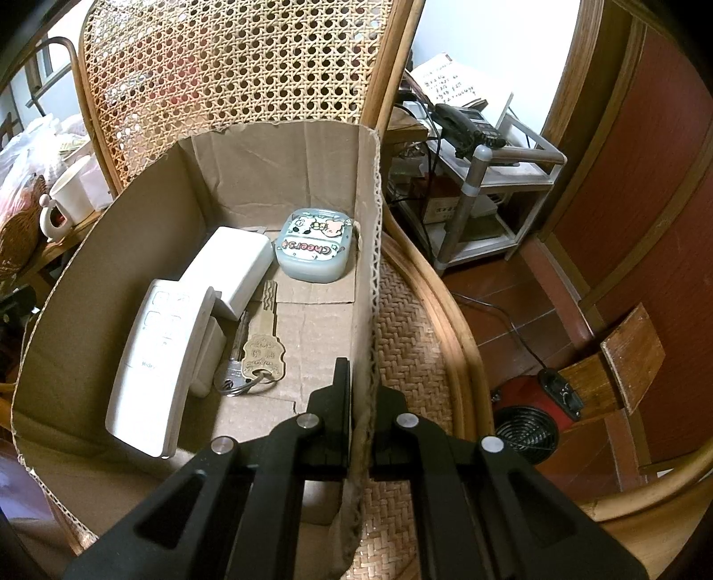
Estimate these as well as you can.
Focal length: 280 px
1. the depth at point [561, 325], in cm? Answer in a sentence.
The camera is 71.9 centimeters from point [561, 325].
2. From where this photo was taken, how far away is point [375, 74], in cm? Tell me briefly.
18.3 centimeters.
3. Which of point [569, 405] and point [290, 255] is at the greater distance from the camera? Answer in a sentence.
It would be point [569, 405].
4. Between point [561, 325] and point [298, 221], how far is it, in cm? Answer in a sentence.
It's about 90.5 centimeters.
